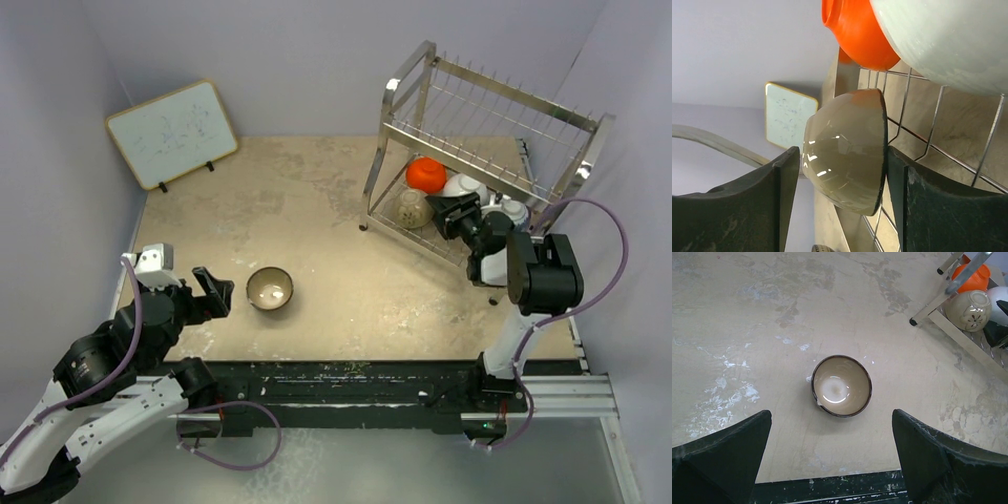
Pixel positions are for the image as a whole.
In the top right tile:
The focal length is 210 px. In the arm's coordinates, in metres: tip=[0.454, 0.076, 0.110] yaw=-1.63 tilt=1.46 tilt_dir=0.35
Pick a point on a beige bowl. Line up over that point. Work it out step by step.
Beige bowl: at (845, 157)
Spot straight below the gripper: (952, 154)
Gap right in the image: about 0.023 m (measured parallel to the ground, though from here the point appears left of the landing spot)
Gap up in the image: about -0.008 m
Image right, in the arm's axes = (cos(yaw), sin(yaw)) = (cos(-1.63), sin(-1.63)) = (-0.059, -0.998)
Image up, in the arm's axes = (-sin(yaw), cos(yaw)) = (0.998, -0.059)
Move = gap right * image right + gap up * image up = 0.023 * (-0.059, -0.998) + (-0.008) * (0.998, -0.059) = (-0.009, -0.022) m
Target = tip + move = (0.454, 0.076) + (-0.009, -0.022) = (0.445, 0.054) m
Distance to move = sqrt((-0.009)^2 + (-0.022)^2) = 0.024 m
Lined up before moving (within 0.02 m)? 0.024 >= 0.02, so no
